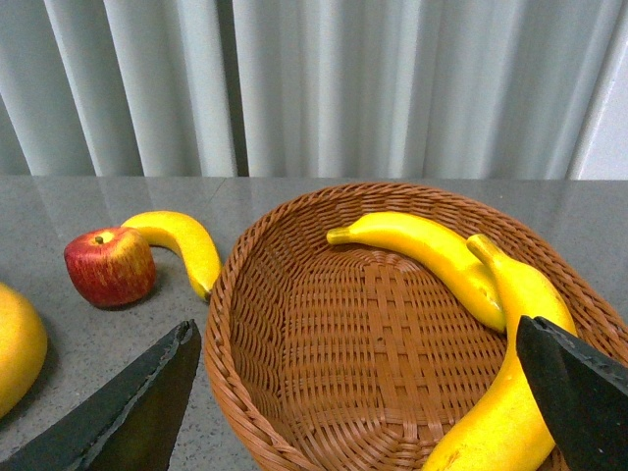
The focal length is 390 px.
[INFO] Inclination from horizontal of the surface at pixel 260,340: 55 deg
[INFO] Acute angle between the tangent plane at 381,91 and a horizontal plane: 85 deg
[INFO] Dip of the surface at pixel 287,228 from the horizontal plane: 71 deg
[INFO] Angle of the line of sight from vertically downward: 61 deg
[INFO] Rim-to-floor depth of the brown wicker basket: 0.056 metres
